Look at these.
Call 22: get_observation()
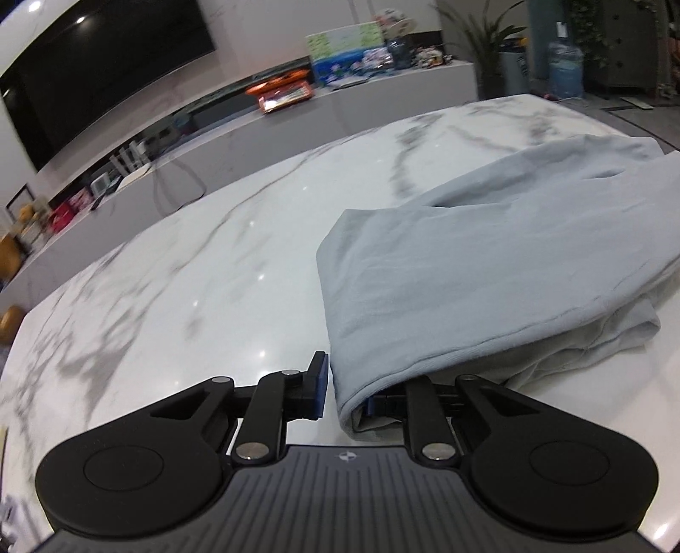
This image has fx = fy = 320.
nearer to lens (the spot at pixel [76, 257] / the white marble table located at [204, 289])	the white marble table located at [204, 289]
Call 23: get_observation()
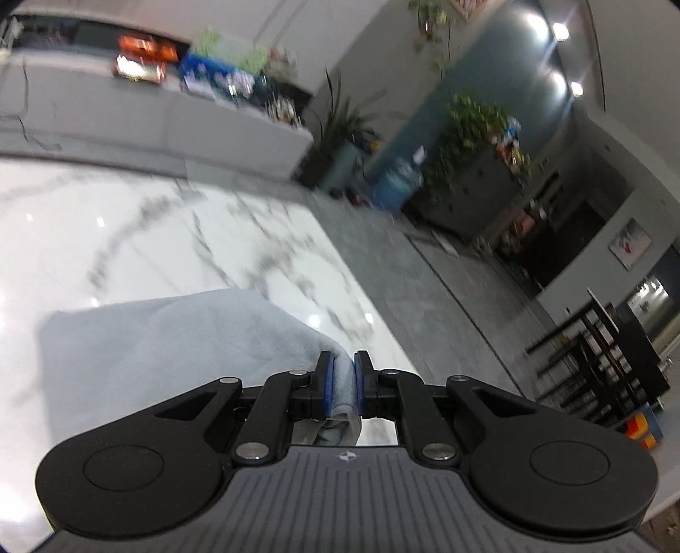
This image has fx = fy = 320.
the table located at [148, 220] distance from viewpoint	12.9 inches
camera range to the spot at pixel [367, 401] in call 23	3.9 inches
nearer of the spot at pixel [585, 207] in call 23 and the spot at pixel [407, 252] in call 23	the spot at pixel [407, 252] in call 23
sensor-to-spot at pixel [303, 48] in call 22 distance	48.4 inches
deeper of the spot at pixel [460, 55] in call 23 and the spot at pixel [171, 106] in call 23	the spot at pixel [460, 55] in call 23
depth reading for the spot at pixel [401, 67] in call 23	64.4 inches
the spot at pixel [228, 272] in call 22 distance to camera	11.0 inches
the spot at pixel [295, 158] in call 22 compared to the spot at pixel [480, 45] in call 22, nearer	the spot at pixel [295, 158] in call 22
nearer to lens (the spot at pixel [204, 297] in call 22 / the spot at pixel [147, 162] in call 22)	the spot at pixel [204, 297] in call 22
